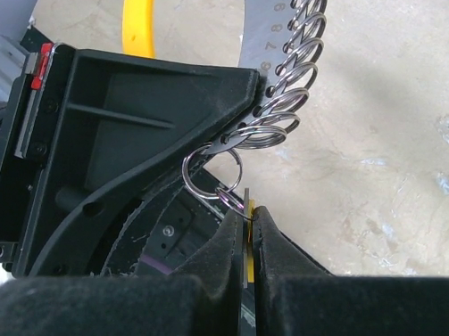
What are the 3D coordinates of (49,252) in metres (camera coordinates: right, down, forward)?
(-0.069, 0.033, 0.142)

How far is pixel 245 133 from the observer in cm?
12.6

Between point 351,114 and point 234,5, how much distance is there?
0.18m

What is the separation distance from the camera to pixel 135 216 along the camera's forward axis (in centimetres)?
16.2

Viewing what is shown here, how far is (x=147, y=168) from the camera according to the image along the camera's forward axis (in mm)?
135

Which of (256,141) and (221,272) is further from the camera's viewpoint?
(256,141)

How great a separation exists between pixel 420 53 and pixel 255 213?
0.28m

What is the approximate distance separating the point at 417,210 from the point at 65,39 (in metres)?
0.48

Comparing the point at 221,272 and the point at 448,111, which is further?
the point at 448,111

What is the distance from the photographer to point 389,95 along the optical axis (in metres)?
0.33

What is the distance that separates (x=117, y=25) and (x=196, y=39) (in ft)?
0.37

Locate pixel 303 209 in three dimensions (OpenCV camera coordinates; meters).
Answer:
(0.084, 0.045, 0.368)

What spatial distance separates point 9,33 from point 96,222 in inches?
20.20

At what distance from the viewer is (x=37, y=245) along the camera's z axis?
0.484ft

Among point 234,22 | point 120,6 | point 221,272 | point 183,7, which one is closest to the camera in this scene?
point 221,272

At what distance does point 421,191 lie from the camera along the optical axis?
1.054 feet

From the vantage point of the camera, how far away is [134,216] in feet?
0.53

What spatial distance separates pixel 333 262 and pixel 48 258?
28.9cm

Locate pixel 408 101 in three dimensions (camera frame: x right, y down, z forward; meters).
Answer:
(0.176, -0.064, 0.323)

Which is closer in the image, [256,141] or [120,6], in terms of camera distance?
[256,141]

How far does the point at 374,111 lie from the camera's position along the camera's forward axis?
336 mm

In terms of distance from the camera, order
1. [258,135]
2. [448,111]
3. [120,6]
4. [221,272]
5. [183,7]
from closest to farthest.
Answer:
1. [221,272]
2. [258,135]
3. [448,111]
4. [183,7]
5. [120,6]

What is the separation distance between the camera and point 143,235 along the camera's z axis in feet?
0.57
